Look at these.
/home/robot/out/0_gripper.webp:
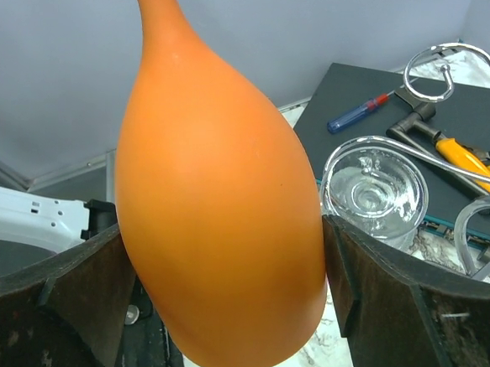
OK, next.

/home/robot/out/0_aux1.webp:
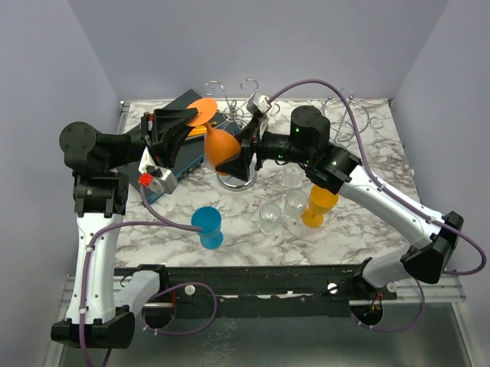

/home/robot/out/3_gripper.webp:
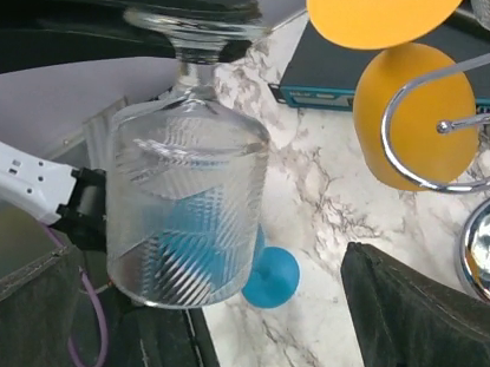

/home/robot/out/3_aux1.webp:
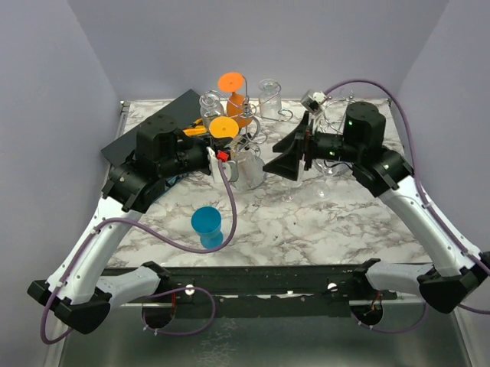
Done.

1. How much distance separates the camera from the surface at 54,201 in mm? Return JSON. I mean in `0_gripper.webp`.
{"estimate_mm": 432}
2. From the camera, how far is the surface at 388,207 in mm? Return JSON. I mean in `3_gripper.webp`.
{"estimate_mm": 529}
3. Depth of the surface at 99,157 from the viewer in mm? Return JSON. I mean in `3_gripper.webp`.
{"estimate_mm": 770}
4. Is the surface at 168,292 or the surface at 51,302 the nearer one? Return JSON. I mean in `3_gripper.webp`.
{"estimate": "surface at 51,302"}
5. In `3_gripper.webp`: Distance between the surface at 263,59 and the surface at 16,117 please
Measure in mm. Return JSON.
{"estimate_mm": 427}
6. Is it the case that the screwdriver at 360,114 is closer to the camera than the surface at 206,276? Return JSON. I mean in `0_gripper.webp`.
{"estimate": false}
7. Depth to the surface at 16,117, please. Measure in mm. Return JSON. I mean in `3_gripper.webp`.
{"estimate_mm": 772}
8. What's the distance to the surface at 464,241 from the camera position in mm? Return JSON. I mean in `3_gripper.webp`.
{"estimate_mm": 464}
